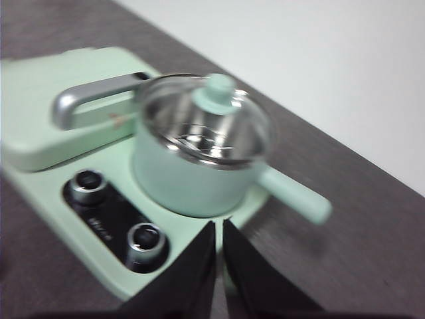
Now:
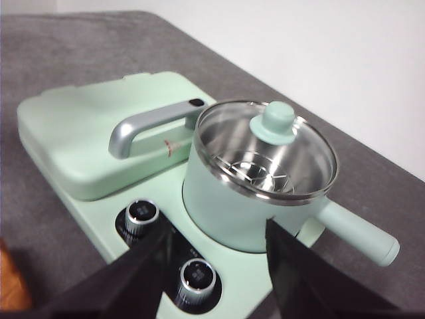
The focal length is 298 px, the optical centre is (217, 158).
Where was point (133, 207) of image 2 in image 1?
[80, 176]
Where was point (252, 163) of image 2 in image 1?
[200, 136]
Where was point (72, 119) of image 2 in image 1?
[8, 92]
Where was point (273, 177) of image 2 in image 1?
[220, 148]
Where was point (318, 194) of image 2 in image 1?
[256, 158]
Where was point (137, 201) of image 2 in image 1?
[83, 171]
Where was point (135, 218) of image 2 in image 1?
[81, 188]
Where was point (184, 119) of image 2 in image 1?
[129, 93]
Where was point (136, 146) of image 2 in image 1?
[79, 118]
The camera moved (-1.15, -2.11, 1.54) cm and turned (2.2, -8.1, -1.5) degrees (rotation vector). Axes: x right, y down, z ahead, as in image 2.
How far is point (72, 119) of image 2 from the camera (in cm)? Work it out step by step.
Same point in image 1: (8, 92)
Lens distortion: small
Without the rotation = (8, 92) rotated by (-2.2, 8.1, 1.5) degrees = (68, 104)
Shift in y = 104 − 119 = -15 px
Pixels from centre = 104 − 158 = -54 px
Depth = (focal length × move down − pixels from centre × move ahead) / shift = (298 × (-2.11) − (-54) × 1.54) / (-15) = (-628.78 − (-83.16)) / (-15) = -545.62 / (-15) = 36.4 cm
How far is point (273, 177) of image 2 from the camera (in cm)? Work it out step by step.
Same point in image 1: (220, 148)
Lens distortion: small
Without the rotation = (220, 148) rotated by (-2.2, 8.1, 1.5) degrees = (263, 160)
Shift in y = 160 − 177 = -17 px
Pixels from centre = 160 − 158 = 2 px
Depth = (focal length × move down − pixels from centre × move ahead) / shift = (298 × (-2.11) − 2 × 1.54) / (-17) = (-628.78 − 3.08) / (-17) = -631.86 / (-17) = 37.2 cm
